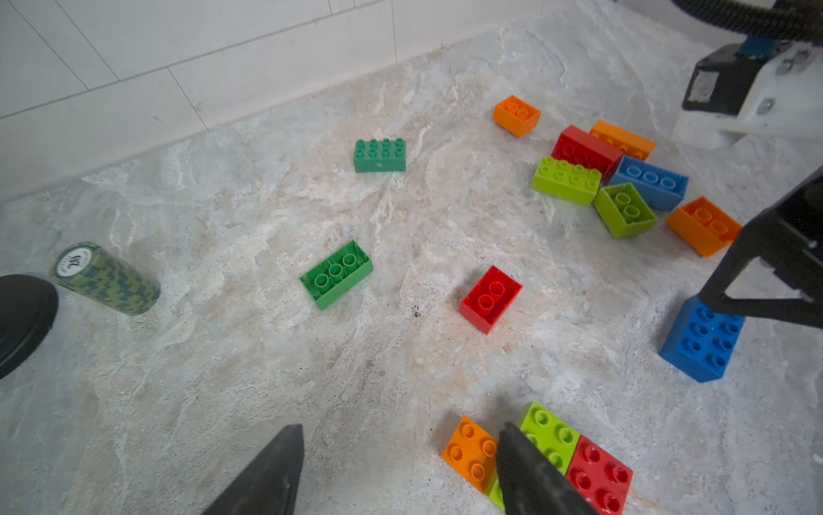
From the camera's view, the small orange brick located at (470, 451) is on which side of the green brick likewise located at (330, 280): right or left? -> Right
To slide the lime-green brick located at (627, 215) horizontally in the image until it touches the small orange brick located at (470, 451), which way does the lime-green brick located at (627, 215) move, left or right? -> Left
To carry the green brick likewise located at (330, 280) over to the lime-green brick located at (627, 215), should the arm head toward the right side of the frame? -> Yes
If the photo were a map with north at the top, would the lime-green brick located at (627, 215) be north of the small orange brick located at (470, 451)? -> Yes
